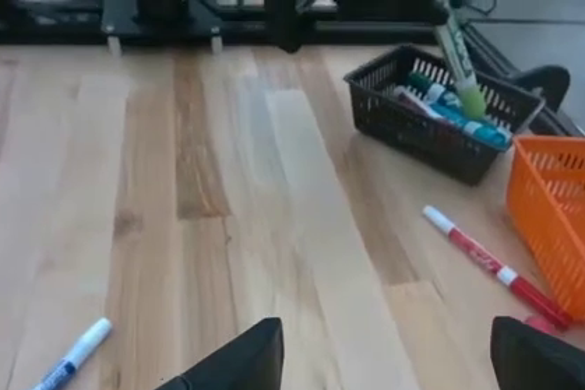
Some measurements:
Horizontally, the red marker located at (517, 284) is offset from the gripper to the right.
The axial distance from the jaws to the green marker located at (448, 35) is 27.5cm.
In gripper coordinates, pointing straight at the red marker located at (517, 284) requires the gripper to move down.
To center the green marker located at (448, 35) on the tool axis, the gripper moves 6.7cm to the right and 9.0cm up.
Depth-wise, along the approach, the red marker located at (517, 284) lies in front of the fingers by 19.4cm.
